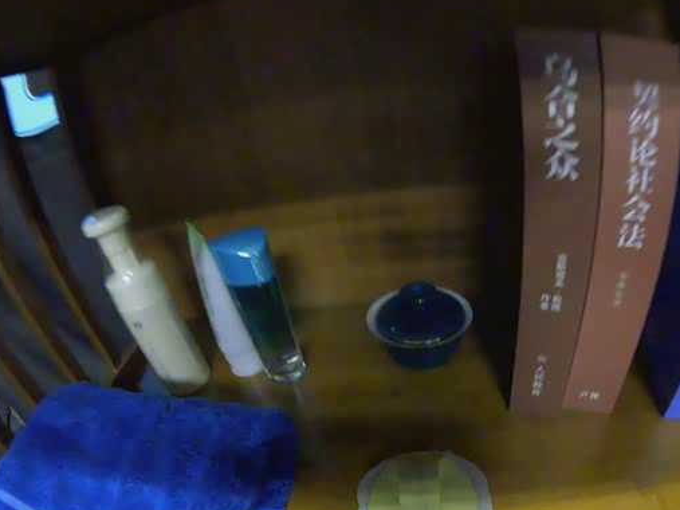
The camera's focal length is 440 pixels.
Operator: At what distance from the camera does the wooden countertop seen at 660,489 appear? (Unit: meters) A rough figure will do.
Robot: 0.17m
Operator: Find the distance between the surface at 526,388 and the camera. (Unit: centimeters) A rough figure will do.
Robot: 25cm
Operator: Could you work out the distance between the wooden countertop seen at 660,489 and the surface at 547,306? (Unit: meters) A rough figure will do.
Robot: 0.15m
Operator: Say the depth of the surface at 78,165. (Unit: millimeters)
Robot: 352mm
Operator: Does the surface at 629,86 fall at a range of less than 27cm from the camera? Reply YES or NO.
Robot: YES
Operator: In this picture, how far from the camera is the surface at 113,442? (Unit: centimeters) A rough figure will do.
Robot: 21cm
